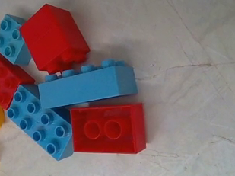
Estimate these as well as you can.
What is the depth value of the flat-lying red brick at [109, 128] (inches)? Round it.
approx. 8 in
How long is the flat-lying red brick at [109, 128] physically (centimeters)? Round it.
approx. 5 cm
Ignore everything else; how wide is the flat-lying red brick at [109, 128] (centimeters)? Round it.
approx. 3 cm
